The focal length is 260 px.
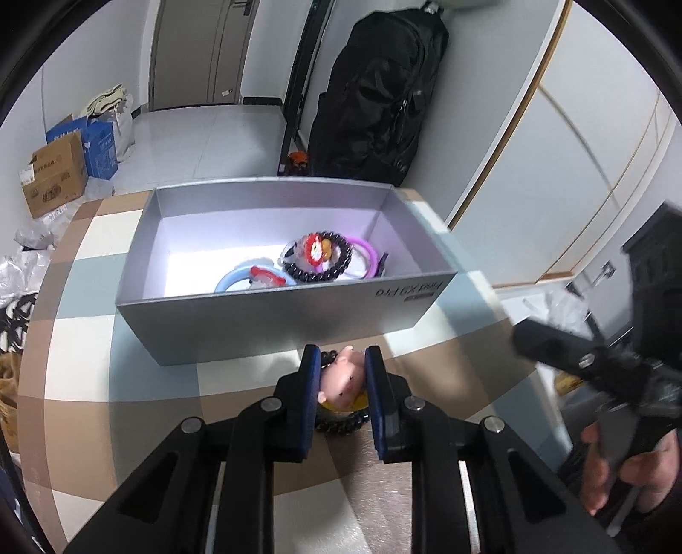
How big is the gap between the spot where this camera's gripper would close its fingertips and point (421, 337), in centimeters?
8.5

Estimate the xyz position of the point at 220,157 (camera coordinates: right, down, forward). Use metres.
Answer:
(-0.599, -0.664, 1.090)

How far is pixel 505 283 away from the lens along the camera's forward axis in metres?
0.792

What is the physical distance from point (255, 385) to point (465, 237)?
494 mm

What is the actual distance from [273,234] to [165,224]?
0.281ft

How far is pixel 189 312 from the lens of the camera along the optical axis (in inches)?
3.88

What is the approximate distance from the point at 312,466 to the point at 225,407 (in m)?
0.057

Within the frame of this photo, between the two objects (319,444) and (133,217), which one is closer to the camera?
(319,444)

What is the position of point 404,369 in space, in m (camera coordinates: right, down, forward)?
(0.043, 0.053, 0.169)

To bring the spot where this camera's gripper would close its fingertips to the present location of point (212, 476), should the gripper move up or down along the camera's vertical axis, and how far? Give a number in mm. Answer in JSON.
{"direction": "down", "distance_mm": 22}

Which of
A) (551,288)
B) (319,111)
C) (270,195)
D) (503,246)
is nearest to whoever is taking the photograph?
(270,195)

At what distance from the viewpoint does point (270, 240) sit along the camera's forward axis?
201 millimetres

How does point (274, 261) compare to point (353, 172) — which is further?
point (353, 172)

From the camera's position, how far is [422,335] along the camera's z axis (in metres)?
0.191

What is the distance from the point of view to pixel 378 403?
8.1 cm

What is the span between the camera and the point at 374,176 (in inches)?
17.81

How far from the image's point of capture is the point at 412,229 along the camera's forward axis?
18.1cm

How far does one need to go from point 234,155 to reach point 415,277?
4.369ft

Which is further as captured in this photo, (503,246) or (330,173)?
(503,246)

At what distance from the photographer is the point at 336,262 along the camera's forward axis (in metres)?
0.193

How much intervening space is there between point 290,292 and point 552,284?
150.3cm

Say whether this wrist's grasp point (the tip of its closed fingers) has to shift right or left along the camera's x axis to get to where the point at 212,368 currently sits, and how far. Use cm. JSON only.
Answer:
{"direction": "left", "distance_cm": 7.4}

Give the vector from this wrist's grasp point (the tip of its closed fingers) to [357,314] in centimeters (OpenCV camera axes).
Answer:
(0.9, -2.1, 1.5)

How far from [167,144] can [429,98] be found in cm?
144.9

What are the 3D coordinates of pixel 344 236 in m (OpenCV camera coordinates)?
(0.003, -0.047, 0.224)

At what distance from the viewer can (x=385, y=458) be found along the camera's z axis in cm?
6.5

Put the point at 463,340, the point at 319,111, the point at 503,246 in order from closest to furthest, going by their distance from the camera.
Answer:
the point at 463,340, the point at 319,111, the point at 503,246
